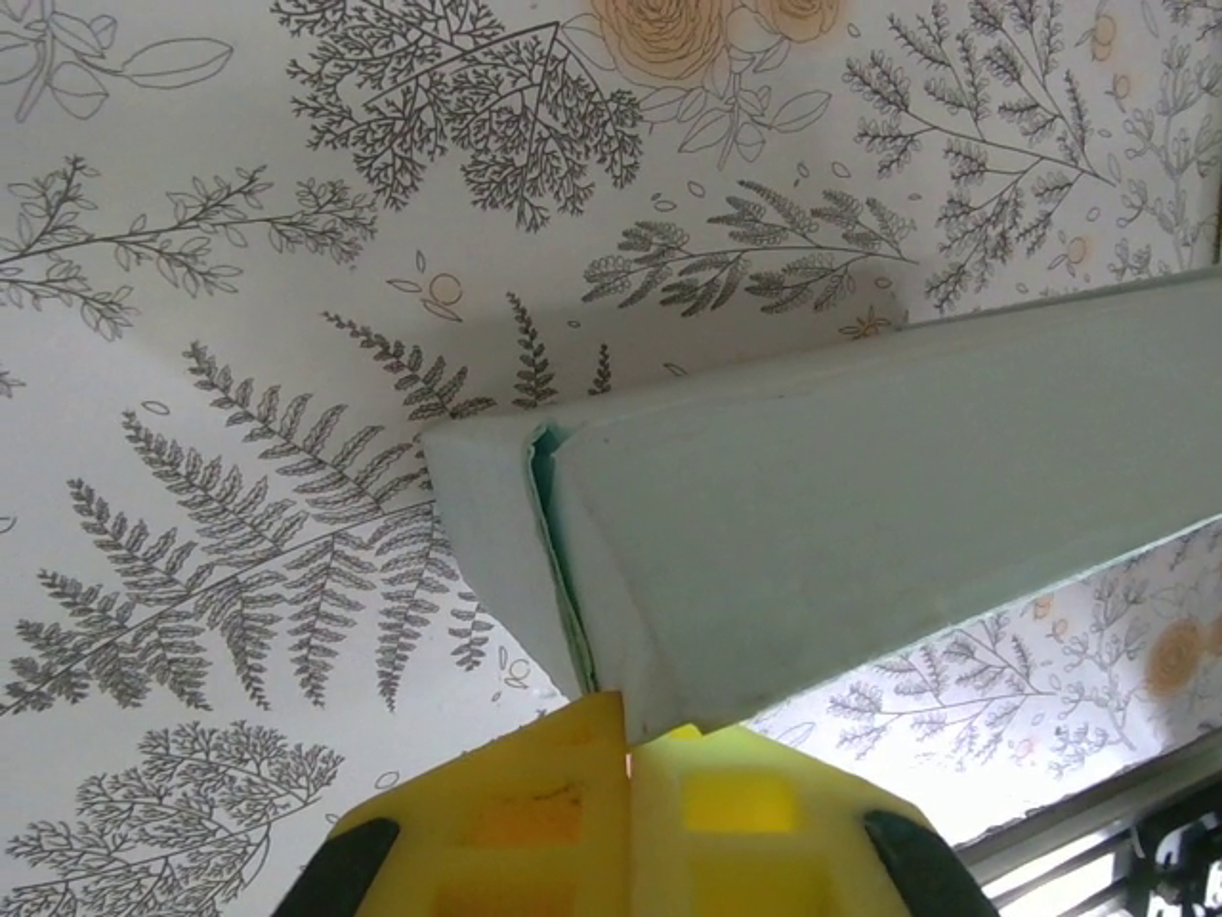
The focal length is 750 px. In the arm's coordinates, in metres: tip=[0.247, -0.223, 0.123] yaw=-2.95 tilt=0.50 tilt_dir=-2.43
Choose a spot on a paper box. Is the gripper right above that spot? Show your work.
Paper box: at (697, 545)
Going straight down, the gripper lands at: (494, 572)
Offset right in the image ≈ 0.008 m
Offset up in the image ≈ 0.023 m
Image right, in the arm's axes = (cos(yaw), sin(yaw)) = (cos(-2.95), sin(-2.95)) = (-0.982, -0.190)
Image up, in the arm's axes = (-sin(yaw), cos(yaw)) = (0.190, -0.982)
Move = offset right · image right + offset up · image up = 0.008 · (-0.982, -0.190) + 0.023 · (0.190, -0.982) = (-0.003, -0.024) m
New position = tip + move = (0.247, -0.223) + (-0.003, -0.024) = (0.244, -0.247) m
Length of the move = √((-0.003)² + (-0.024)²) = 0.024 m
Lined up (within 0.02 m)? 0.024 ≥ 0.02, so no
